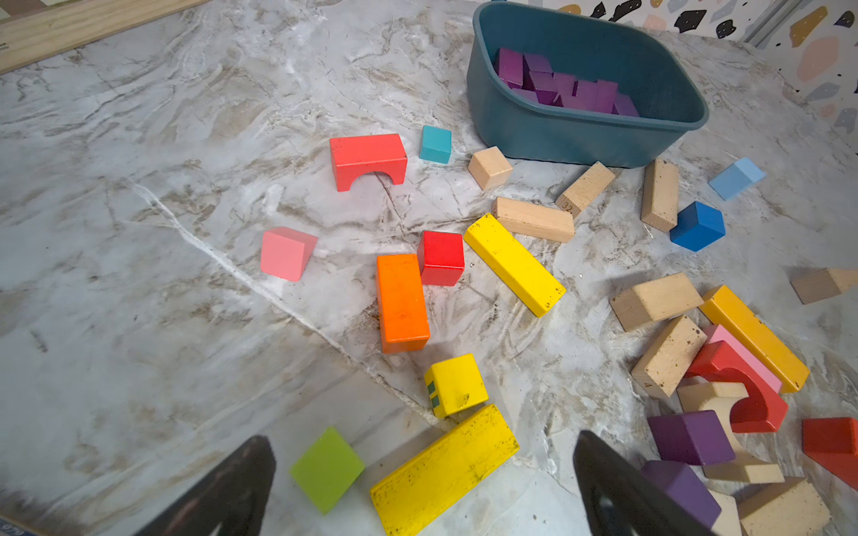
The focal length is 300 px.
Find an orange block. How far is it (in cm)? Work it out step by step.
Location: (403, 317)
Edges: (378, 305), (424, 301)
Apparent size = √((424 − 378)² + (305 − 301)²) = 46 px
Actual size ≈ 2.9 cm
Depth = focal length × actual size ÷ apparent size = 300 × 2.9 ÷ 46 = 18.9 cm
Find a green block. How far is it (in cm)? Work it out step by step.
Location: (329, 467)
Edges: (306, 451), (347, 489)
Apparent size = √((347 − 306)² + (489 − 451)²) = 56 px
Actual size ≈ 2.9 cm
Depth = focal length × actual size ÷ apparent size = 300 × 2.9 ÷ 56 = 15.5 cm
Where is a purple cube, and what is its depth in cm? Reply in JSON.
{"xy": [689, 436], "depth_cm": 19.6}
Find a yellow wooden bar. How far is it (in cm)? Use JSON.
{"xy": [722, 307], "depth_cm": 26.5}
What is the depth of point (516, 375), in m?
0.22
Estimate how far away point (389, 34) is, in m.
0.35
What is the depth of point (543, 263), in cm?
26.3
